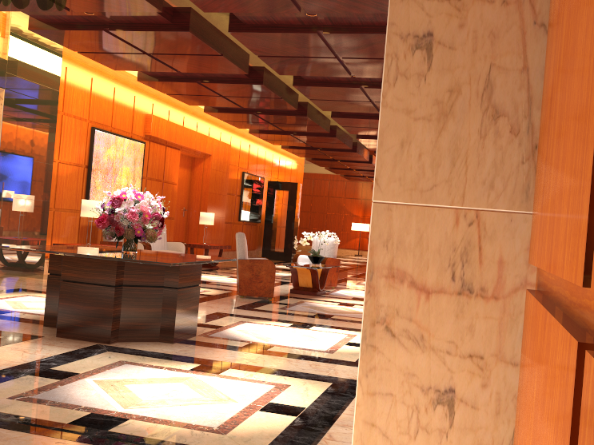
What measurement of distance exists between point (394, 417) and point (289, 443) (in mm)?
2327

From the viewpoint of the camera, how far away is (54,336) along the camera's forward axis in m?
6.11

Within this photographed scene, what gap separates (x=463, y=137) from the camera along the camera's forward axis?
1.46 m

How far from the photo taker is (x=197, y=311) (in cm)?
672

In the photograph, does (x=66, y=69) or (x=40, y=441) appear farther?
(x=66, y=69)

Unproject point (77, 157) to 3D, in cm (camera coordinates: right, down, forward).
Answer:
(-379, -112, 1224)

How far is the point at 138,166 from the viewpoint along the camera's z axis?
14.3 meters

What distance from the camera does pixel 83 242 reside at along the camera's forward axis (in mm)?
12628

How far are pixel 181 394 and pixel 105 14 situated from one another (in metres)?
5.27

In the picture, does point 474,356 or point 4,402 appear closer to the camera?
point 474,356

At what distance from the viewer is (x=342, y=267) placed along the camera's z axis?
71.0 feet

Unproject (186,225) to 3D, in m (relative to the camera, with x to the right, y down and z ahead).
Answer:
(-2.79, 0.08, 17.89)

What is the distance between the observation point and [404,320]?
148 cm

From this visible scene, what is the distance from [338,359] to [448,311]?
481 centimetres

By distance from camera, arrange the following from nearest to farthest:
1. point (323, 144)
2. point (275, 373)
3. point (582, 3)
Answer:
1. point (582, 3)
2. point (275, 373)
3. point (323, 144)

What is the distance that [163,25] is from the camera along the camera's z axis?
27.3ft

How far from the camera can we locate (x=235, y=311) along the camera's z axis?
881 cm

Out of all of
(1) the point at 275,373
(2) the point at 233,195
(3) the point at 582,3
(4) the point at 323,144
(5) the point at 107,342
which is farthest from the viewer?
(2) the point at 233,195

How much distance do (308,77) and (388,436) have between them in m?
9.59

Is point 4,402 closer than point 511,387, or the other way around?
point 511,387

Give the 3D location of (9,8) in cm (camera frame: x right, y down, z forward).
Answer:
(-321, -239, 790)

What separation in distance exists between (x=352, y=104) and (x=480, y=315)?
10870 millimetres

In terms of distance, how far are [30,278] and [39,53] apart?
11.3 ft
